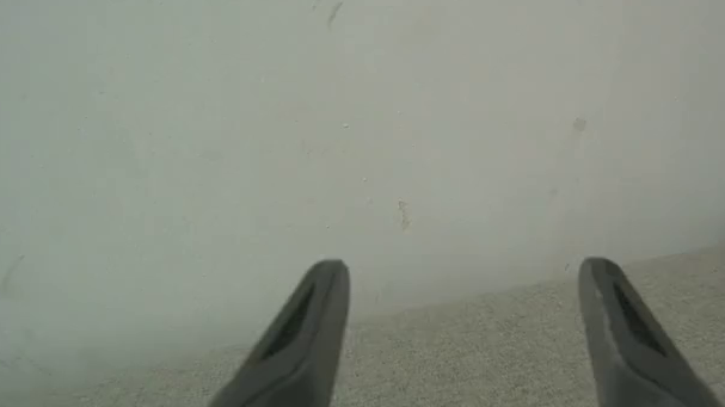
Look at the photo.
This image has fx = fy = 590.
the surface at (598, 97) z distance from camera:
37.6 cm.
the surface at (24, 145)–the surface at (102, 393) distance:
16.3 cm.
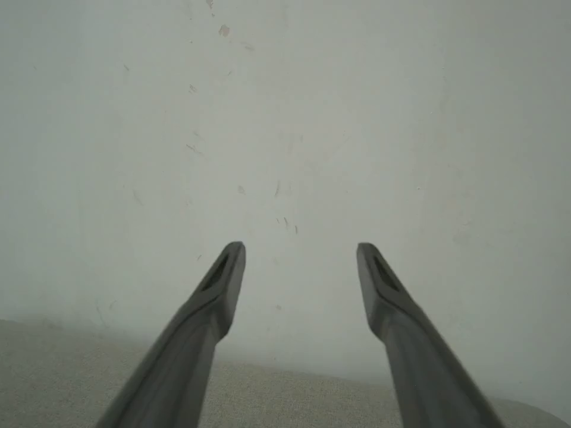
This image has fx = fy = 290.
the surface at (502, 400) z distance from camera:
42.4 cm.
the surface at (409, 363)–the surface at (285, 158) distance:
42.2 cm.
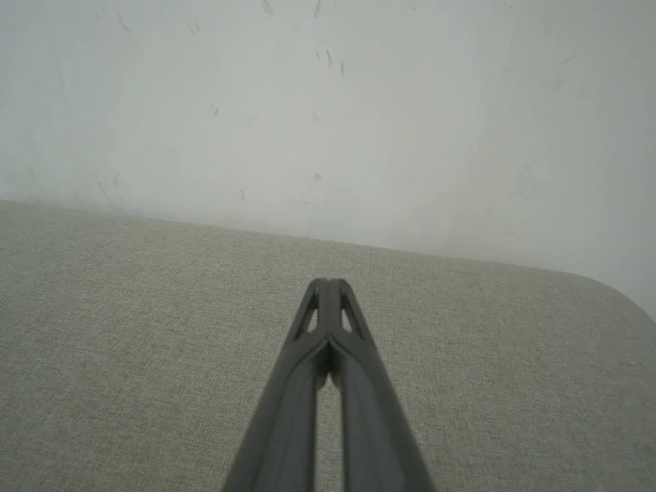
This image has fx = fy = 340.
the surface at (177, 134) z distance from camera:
52.5 cm.
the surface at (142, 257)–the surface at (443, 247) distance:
42.5 cm.
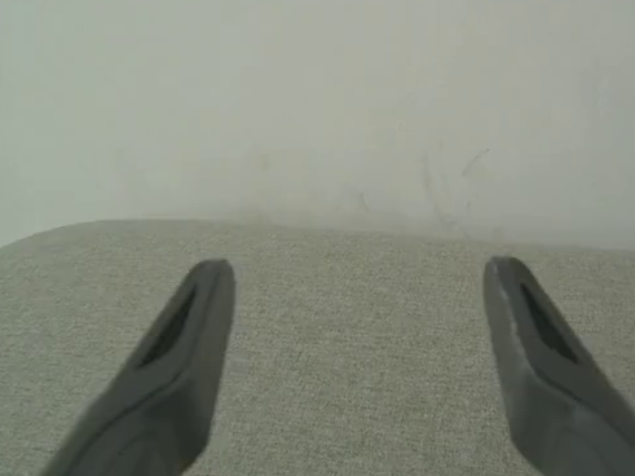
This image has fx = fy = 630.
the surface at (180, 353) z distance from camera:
8.4 cm.
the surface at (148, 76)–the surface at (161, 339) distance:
48.2 cm.
